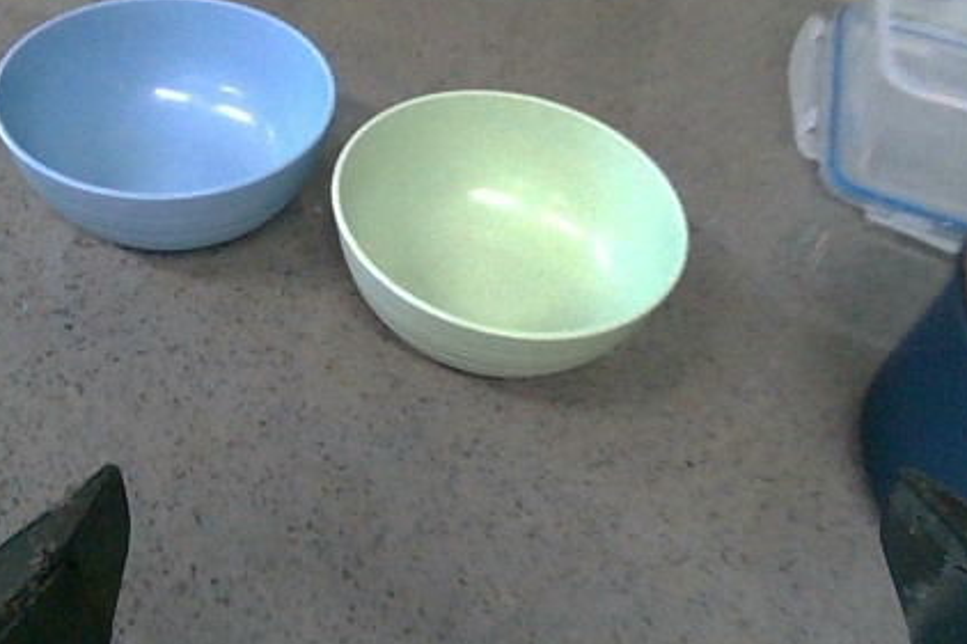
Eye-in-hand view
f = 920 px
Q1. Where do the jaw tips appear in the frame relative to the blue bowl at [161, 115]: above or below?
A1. below

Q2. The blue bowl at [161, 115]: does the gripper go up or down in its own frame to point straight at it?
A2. down

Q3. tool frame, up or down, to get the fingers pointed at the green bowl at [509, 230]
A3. down

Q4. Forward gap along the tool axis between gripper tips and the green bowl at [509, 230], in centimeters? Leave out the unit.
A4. 28.2

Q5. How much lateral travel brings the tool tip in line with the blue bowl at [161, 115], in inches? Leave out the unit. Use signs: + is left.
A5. +4.8

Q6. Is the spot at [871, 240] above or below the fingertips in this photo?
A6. above

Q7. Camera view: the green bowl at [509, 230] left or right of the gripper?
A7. right

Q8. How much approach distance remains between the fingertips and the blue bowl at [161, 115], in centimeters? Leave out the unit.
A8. 32.0

